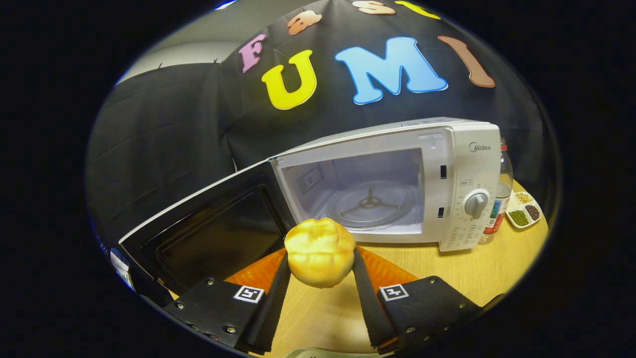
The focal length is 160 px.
Seen from the camera, the white microwave seen at x=447, y=163 lies at a depth of 15.4 centimetres.
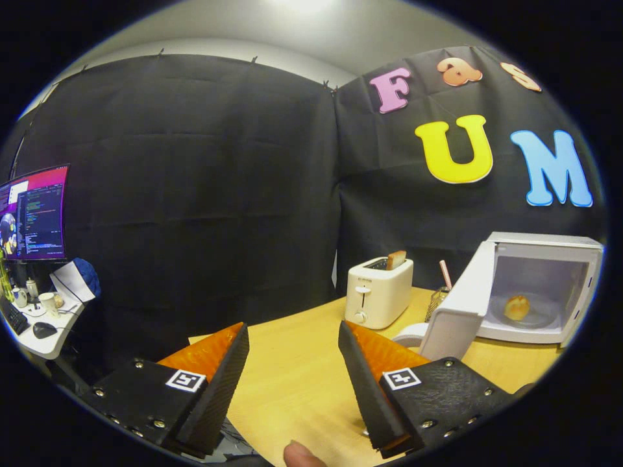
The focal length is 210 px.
Seen from the camera, the wooden table seen at x=296, y=370 lies at a depth of 32.3 centimetres.
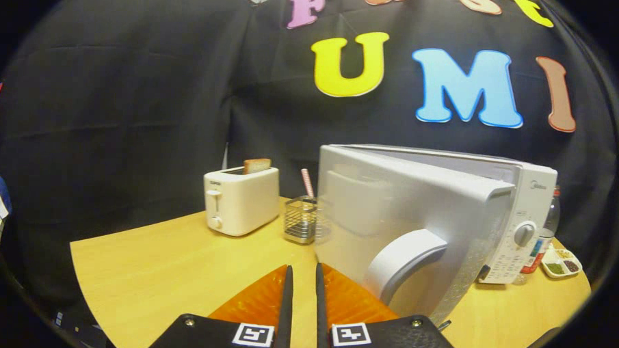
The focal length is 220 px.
Seen from the camera, the toaster seen at x=241, y=200 lies at a depth of 50.2 centimetres.
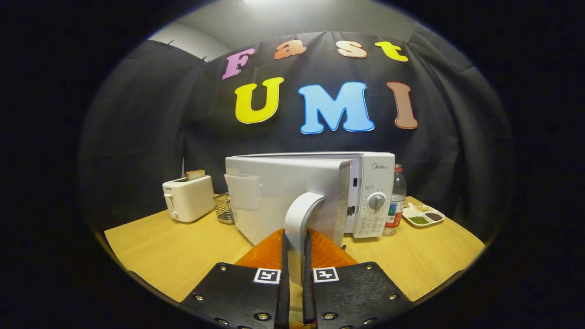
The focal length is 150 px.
Seen from the camera, the white toaster seen at x=188, y=198 lies at a depth of 41.8 centimetres.
